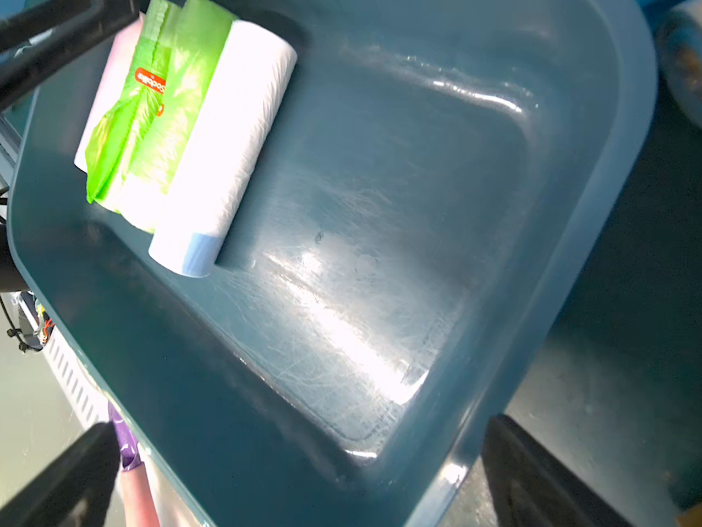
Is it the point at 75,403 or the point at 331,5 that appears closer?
the point at 331,5

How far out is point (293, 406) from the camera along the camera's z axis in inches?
9.16

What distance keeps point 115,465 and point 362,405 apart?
0.15 m

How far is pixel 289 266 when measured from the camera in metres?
0.24

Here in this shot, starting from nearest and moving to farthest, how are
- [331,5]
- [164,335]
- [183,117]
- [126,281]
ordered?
[331,5]
[183,117]
[164,335]
[126,281]

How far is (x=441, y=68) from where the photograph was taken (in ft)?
0.65

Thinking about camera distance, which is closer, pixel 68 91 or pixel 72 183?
pixel 68 91

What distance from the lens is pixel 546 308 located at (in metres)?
0.12

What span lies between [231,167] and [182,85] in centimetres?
6.7

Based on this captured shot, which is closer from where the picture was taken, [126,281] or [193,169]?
[193,169]

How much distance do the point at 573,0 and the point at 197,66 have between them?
0.637 feet

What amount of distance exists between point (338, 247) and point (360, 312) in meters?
0.04

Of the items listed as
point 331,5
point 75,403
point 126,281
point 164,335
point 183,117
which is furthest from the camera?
point 75,403

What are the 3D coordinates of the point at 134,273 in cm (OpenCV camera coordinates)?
(-18.2, 0.8, 28.3)

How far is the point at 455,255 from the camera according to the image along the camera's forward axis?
7.93 inches

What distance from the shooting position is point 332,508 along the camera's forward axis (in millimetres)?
195

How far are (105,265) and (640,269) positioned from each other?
1.120 feet

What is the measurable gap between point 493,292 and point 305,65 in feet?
0.56

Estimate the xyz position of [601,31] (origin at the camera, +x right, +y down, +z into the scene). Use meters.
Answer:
(0.073, -0.065, 0.122)

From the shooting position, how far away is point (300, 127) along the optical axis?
235mm

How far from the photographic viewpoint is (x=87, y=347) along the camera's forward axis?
8.43 inches

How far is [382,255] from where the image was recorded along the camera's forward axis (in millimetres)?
215

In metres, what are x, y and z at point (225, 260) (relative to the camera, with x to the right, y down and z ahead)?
(-0.091, -0.003, 0.256)
